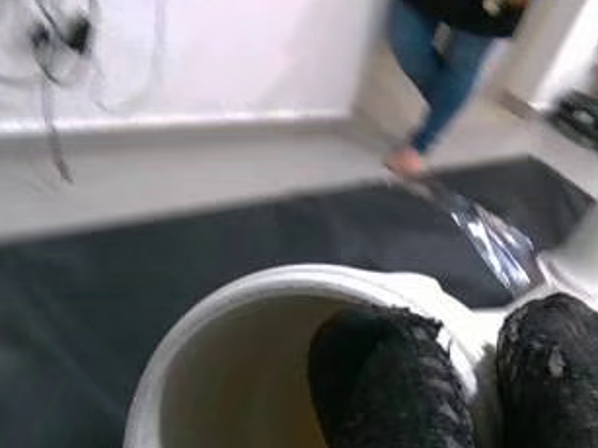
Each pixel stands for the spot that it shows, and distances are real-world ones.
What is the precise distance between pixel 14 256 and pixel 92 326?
0.160 feet

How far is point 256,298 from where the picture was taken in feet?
0.32

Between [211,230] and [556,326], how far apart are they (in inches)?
13.59

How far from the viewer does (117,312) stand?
0.34 metres

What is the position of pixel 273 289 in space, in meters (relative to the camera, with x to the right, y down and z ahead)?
(-0.003, 0.008, 0.095)

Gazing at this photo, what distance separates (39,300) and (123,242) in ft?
0.20

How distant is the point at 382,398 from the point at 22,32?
149.1 cm

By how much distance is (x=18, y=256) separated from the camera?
13.67 inches

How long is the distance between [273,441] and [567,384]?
0.05 metres

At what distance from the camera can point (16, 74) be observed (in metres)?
1.48

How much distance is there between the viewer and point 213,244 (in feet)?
1.35

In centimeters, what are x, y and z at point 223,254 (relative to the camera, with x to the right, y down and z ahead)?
(-3.7, 1.6, 40.7)

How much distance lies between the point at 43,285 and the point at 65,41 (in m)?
1.25

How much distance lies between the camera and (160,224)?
409 mm

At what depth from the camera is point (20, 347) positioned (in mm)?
304

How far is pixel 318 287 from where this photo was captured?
0.307 ft

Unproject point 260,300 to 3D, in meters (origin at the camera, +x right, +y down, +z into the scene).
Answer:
(-0.005, 0.009, 0.097)

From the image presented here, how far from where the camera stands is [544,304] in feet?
0.30
